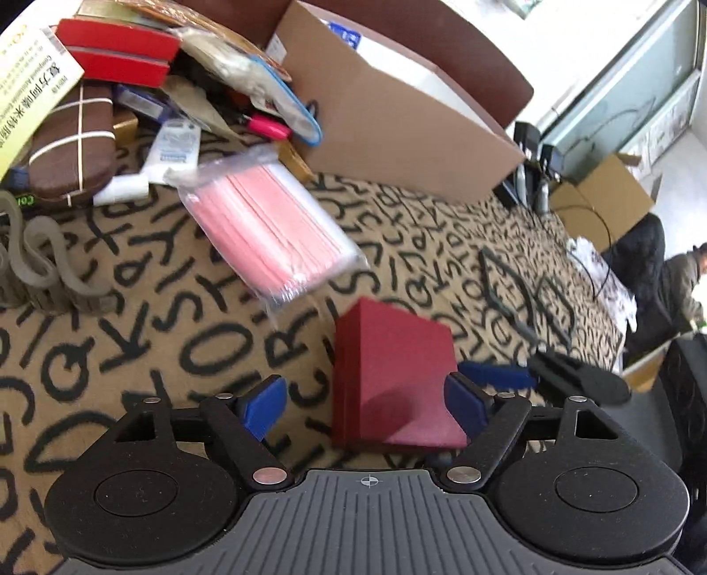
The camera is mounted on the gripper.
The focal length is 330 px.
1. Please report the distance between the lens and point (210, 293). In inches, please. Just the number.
7.0
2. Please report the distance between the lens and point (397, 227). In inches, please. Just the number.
12.4
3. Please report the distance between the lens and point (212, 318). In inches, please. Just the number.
6.7
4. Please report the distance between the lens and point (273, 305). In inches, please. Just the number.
7.0
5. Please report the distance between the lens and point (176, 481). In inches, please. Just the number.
2.1
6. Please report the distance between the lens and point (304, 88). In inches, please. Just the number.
10.9
